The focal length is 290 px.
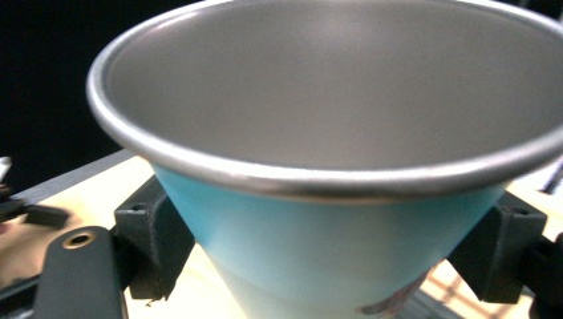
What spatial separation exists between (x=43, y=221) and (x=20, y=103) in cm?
41.5

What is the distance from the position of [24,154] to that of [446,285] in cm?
80.7

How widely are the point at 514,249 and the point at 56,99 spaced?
811mm

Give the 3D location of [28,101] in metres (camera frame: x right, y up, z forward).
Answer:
(-0.531, 0.121, 0.602)

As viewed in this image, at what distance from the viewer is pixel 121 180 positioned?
424 mm

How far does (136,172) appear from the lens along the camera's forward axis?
1.436 ft

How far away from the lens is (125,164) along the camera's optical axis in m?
0.46

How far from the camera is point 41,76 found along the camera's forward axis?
1.993ft

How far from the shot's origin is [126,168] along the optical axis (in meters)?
0.45

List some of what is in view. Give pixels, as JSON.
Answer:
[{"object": "cup", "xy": [332, 165]}]

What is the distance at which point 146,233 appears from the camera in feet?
0.22

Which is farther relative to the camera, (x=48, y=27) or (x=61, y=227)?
(x=48, y=27)

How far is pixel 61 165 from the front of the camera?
26.97 inches

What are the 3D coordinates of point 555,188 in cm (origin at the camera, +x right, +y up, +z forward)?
(100.7, -10.6, 105.2)

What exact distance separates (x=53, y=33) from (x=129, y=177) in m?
0.42

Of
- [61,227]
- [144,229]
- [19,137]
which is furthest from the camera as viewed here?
[19,137]

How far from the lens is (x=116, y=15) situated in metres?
0.68
